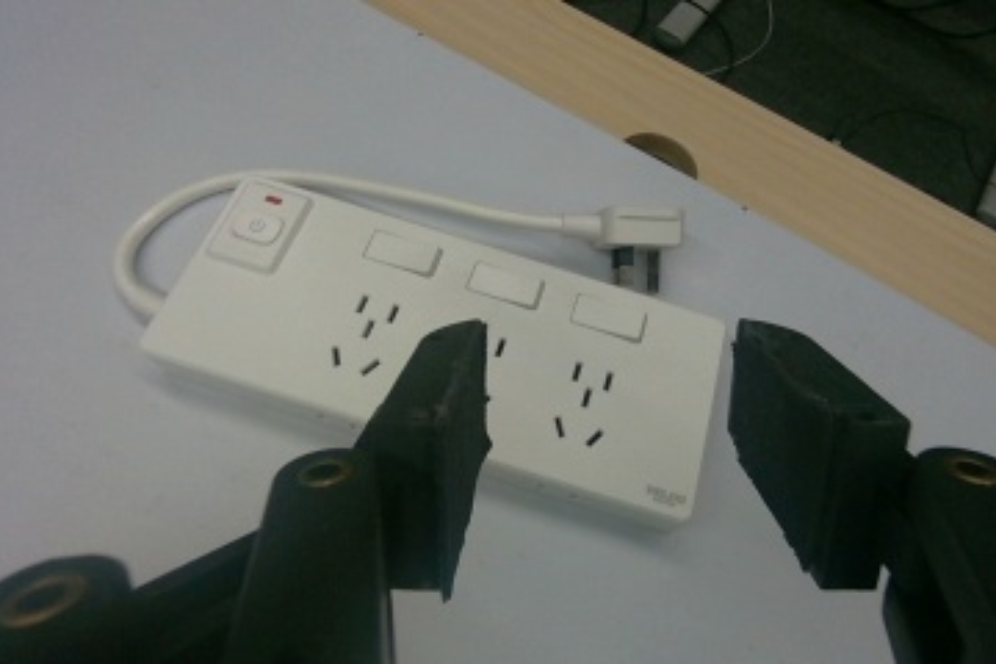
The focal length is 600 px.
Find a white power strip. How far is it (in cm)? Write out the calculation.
Position in the image: (316, 286)
Edge pixels: (189, 266), (706, 429)
Size in pixels = sqrt((706 - 189)**2 + (429 - 266)**2) = 542 px
True size ~ 21.0 cm
Distance = focal length * true size / size in pixels = 600 * 21.0 / 542 = 23.2 cm
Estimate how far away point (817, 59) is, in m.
1.276
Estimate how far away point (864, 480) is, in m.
0.070
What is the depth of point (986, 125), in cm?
125.7
